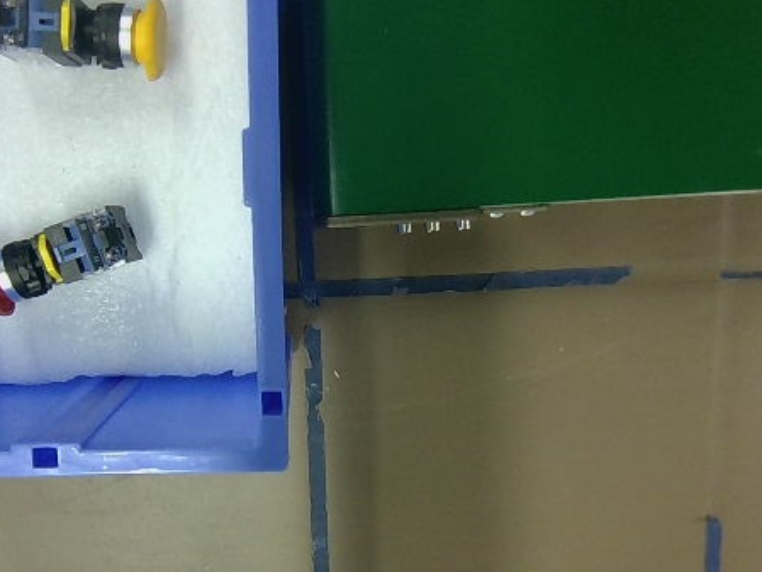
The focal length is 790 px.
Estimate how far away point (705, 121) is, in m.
0.360
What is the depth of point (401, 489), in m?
0.470
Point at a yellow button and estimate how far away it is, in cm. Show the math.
Location: (148, 28)
Edges: (148, 0), (148, 78)
Span in the image = 78 - 0 = 78 px
Physical span: about 3.6 cm
Distance from the camera = focal length * physical span / span in the image = 790 * 3.6 / 78 = 36.5 cm
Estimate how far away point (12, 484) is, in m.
0.470
